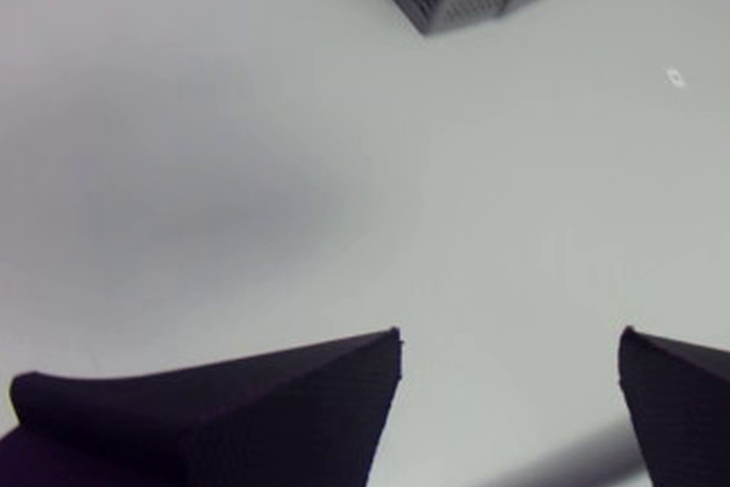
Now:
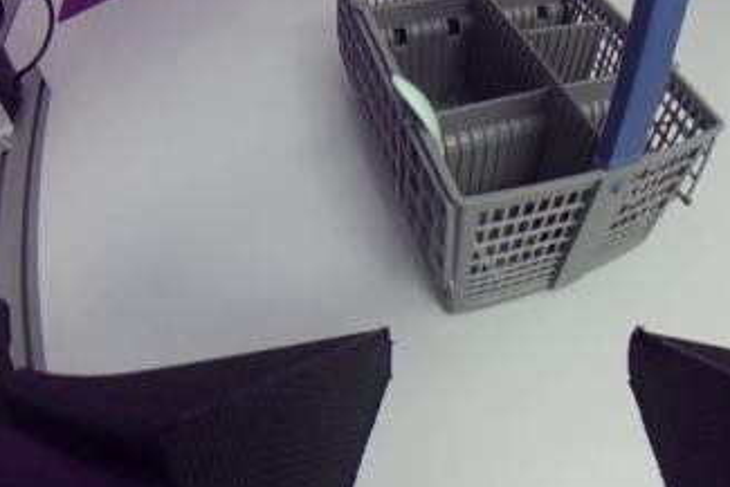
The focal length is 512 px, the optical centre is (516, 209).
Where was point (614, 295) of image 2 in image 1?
[417, 112]
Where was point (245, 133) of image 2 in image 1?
out of view
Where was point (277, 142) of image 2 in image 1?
out of view
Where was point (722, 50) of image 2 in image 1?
out of view
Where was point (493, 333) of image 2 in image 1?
[286, 113]
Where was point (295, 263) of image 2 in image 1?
[140, 19]
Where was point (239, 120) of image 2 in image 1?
out of view
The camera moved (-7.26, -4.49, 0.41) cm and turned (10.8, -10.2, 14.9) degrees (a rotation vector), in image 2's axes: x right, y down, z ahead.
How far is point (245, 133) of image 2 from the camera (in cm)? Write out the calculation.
Same point in image 1: out of view, so can't triangulate
Depth by eye ≈ 35.1 cm
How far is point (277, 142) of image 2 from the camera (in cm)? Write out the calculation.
Same point in image 1: out of view, so can't triangulate
Depth by eye ≈ 35.0 cm
